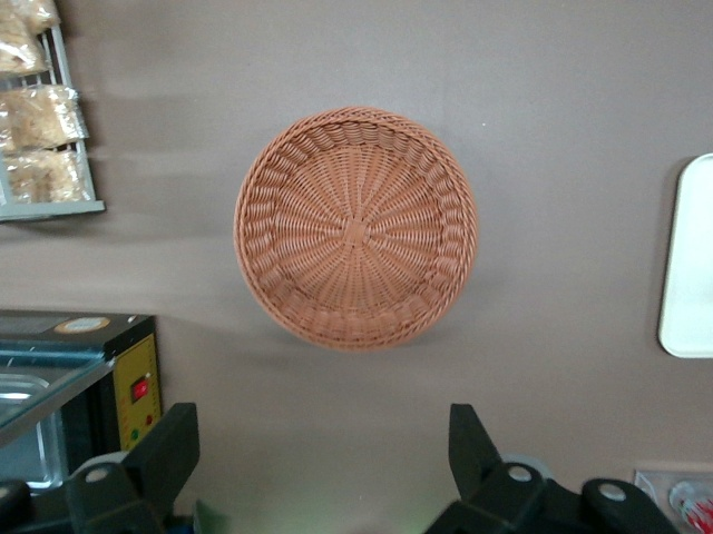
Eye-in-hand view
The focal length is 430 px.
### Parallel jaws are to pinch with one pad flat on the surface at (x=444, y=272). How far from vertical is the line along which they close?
53 deg

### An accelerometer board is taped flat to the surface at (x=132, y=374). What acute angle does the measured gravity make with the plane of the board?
0 deg

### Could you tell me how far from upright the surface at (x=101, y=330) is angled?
2 deg

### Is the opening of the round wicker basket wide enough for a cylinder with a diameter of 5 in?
yes

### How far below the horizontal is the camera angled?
79 deg

